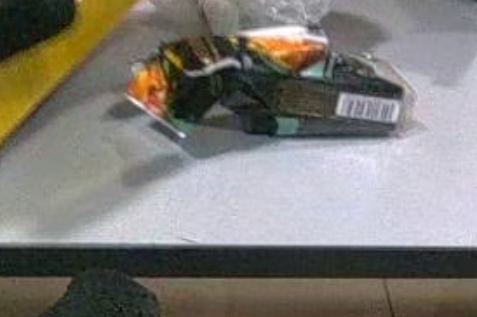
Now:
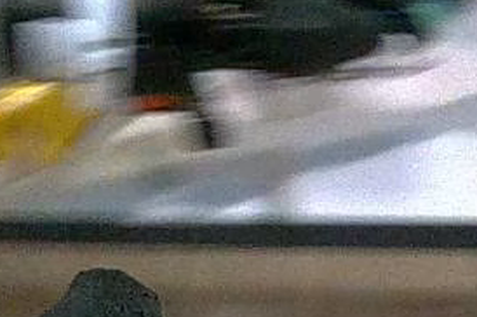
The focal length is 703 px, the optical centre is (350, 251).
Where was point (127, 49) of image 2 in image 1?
moved
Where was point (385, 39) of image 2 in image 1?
moved
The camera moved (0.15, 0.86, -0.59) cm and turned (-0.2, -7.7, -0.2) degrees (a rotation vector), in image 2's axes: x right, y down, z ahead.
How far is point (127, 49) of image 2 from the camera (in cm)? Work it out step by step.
Same point in image 1: it moved, so can't triangulate
Estimated depth ≈ 21.4 cm
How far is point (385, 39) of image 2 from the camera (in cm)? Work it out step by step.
Same point in image 1: it moved, so can't triangulate
Estimated depth ≈ 25.7 cm
